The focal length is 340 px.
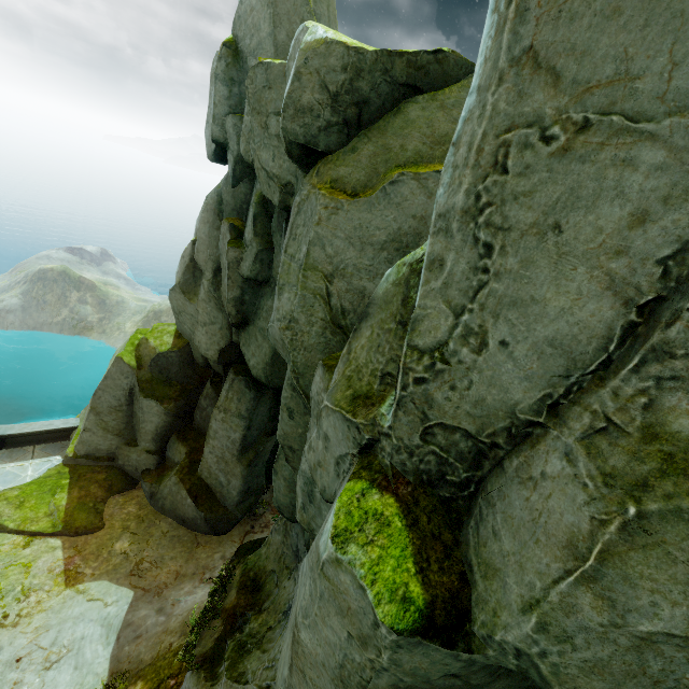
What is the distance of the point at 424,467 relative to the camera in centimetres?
245

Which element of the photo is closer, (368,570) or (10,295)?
(368,570)

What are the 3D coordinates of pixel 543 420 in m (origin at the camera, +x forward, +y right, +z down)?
(1.98, 1.14, 0.44)

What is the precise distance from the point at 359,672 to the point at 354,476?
3.76 ft

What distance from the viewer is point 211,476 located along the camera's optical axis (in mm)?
14469

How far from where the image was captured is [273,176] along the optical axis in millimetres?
7852

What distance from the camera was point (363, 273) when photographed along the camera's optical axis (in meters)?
5.11

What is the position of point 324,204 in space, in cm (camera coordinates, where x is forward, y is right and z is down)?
(496, -29, -202)

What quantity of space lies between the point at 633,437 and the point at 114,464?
19.4m

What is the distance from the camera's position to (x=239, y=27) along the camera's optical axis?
33.9 feet

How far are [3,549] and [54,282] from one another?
44094 millimetres

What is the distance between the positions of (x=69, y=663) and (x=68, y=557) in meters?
3.44

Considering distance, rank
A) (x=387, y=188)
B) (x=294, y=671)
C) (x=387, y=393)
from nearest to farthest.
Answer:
(x=387, y=393) < (x=294, y=671) < (x=387, y=188)

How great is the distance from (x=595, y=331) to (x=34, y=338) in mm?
56757

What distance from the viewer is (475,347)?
7.14 ft

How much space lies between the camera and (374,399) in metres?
2.78

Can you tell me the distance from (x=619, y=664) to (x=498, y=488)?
33.1 inches

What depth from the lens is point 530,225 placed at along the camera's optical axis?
1.90 metres

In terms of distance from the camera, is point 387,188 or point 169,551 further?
point 169,551

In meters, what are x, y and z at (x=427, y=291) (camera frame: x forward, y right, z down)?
(2.31, 0.56, -0.36)

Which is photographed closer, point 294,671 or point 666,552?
point 666,552

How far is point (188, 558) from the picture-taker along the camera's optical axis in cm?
1325

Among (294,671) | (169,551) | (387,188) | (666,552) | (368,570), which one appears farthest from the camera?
(169,551)
